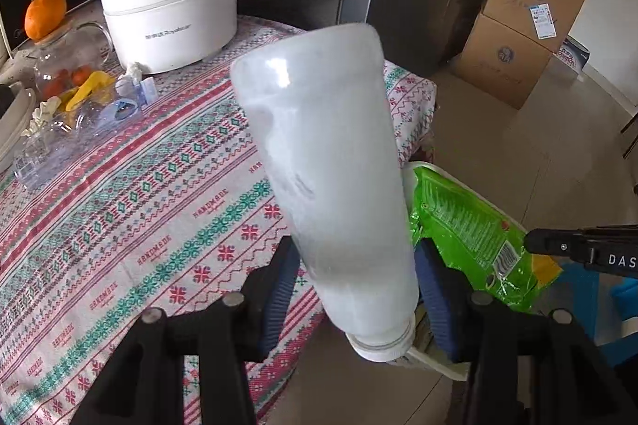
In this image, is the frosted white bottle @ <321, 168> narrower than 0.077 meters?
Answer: yes
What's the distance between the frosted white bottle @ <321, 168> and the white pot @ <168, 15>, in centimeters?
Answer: 34.3 centimeters or so.
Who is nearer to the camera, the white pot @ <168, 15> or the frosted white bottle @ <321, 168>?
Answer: The frosted white bottle is the nearer one.
